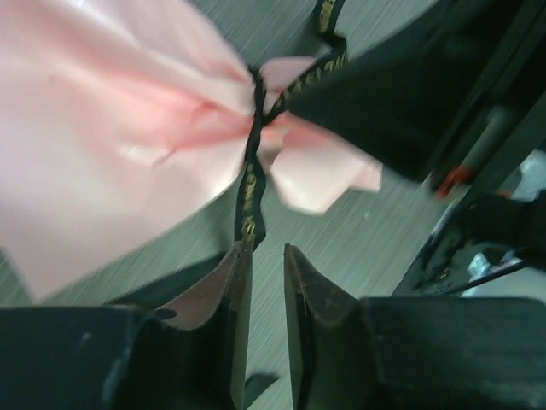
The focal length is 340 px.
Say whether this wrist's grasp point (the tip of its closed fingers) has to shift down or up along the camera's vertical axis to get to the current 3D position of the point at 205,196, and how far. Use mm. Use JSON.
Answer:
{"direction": "up", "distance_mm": 26}

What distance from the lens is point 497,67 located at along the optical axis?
4.52 inches

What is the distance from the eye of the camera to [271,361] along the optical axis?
33.4 centimetres

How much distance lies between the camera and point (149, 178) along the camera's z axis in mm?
228

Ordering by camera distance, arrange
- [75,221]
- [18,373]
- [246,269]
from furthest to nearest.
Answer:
[75,221]
[246,269]
[18,373]

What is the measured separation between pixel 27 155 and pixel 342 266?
0.285m

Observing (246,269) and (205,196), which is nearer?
(246,269)

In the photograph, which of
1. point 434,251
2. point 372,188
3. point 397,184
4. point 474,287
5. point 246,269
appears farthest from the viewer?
point 474,287

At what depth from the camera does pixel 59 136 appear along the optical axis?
7.71 inches

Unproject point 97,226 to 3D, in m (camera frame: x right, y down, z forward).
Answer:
(-0.116, 0.013, 0.218)

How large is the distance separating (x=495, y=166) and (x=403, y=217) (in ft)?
0.846

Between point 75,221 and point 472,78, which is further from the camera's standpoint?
point 75,221

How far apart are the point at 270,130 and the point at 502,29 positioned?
151mm

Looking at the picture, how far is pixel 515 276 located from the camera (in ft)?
1.607

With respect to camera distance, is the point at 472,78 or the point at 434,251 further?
the point at 434,251

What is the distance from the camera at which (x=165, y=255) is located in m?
0.273

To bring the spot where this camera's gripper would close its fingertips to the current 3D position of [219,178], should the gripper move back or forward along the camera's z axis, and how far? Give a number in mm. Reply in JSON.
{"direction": "forward", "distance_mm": 82}

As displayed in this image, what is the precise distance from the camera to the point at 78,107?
0.653 ft

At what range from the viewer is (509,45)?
109 millimetres

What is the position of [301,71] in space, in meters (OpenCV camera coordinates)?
(0.020, -0.099, 0.245)

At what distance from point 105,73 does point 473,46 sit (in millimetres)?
189

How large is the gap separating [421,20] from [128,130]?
17.6 centimetres

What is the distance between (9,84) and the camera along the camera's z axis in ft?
0.589

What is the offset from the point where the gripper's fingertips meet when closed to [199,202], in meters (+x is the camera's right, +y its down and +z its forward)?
(-0.048, -0.022, 0.082)

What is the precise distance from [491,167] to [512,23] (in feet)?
0.171

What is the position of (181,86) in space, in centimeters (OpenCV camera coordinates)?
(-5.9, -7.6, 21.1)

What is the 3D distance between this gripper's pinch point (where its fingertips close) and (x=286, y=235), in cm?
17.0
